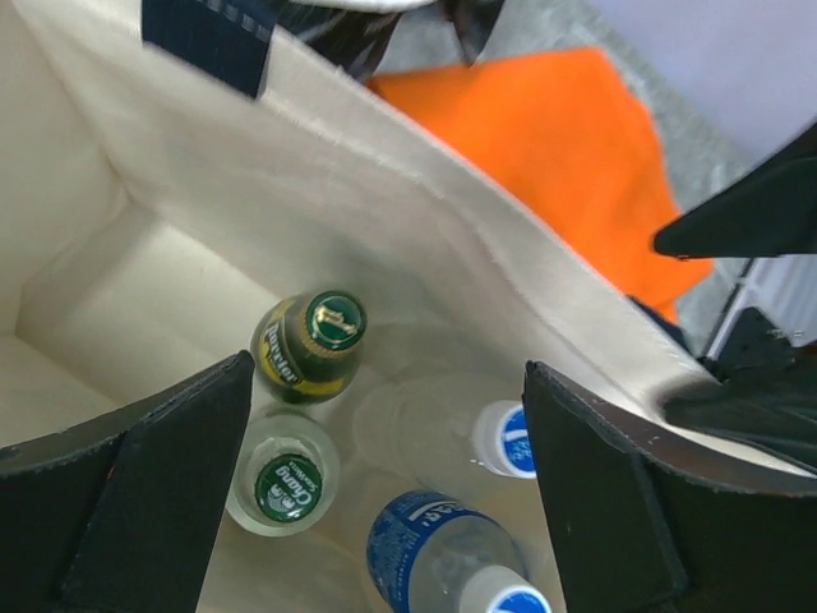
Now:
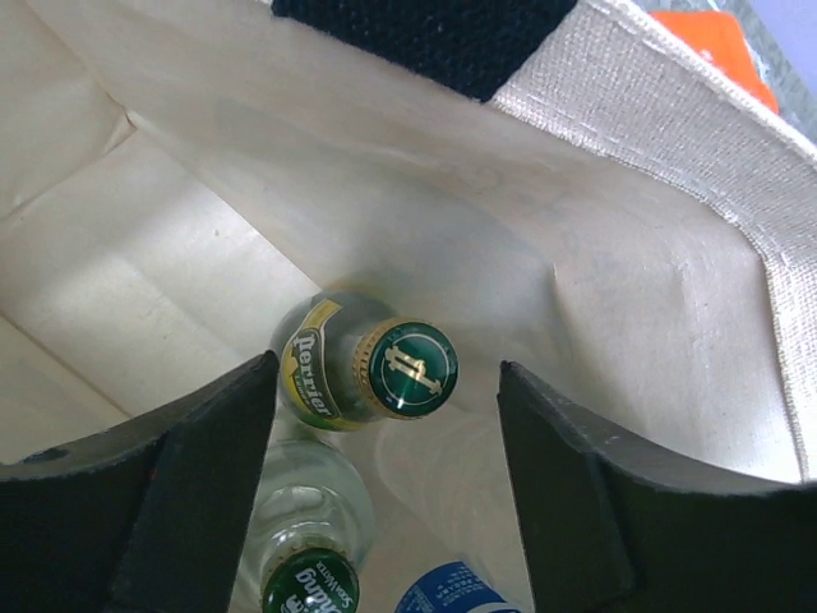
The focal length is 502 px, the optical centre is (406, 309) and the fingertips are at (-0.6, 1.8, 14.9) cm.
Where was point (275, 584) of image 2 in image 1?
[262, 478]
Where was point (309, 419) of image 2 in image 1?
[285, 391]
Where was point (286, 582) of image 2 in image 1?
[269, 476]
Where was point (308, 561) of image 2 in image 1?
[283, 461]
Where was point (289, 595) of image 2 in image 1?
[272, 484]
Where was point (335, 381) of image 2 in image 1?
[295, 350]
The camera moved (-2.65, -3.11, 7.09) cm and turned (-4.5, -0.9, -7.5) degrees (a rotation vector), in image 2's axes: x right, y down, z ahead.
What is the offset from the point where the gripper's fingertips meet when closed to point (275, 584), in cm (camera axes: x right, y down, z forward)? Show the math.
In image 1: (262, 478)
Lens distortion: small
Without the rotation = (262, 478) rotated by (4.5, 0.9, 7.5) degrees = (256, 416)
Parallax in y = 416 - 584 = -168 px
Pixels from centre = 416 - 309 = 107 px
Depth = (focal length * move down - pixels from centre * move ahead) / parallax = (502 * (-3.11) - 107 * 7.09) / (-168) = (-1561.22 - 758.63) / (-168) = -2319.85 / (-168) = 13.8 cm
Right of the camera = (x - centre x) * depth / focal length = (275 - 406) * 13.8 / 502 = -3.6 cm
Down from the camera = (y - centre y) * depth / focal length = (584 - 309) * 13.8 / 502 = 7.6 cm
Offset = (right, down, depth) - fingertips = (-3.6, 7.6, 13.8) - (-0.6, 1.8, 14.9) = (-3.0, 5.8, -1.1) cm
Between the fingers? no
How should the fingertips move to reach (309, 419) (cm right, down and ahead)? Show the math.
In image 1: (285, 391)
Lens distortion: small
Without the rotation = (285, 391) rotated by (4.5, 0.9, 7.5) degrees = (287, 335)
Parallax in y = 335 - 419 = -84 px
Pixels from centre = 335 - 309 = 26 px
Depth = (focal length * move down - pixels from centre * move ahead) / parallax = (502 * (-3.11) - 26 * 7.09) / (-84) = (-1561.22 - 184.34) / (-84) = -1745.56 / (-84) = 20.8 cm
Right of the camera = (x - centre x) * depth / focal length = (309 - 406) * 20.8 / 502 = -4.0 cm
Down from the camera = (y - centre y) * depth / focal length = (419 - 309) * 20.8 / 502 = 4.6 cm
Offset = (right, down, depth) - fingertips = (-4.0, 4.6, 20.8) - (-0.6, 1.8, 14.9) = (-3.4, 2.8, 5.9) cm
Between the fingers? no
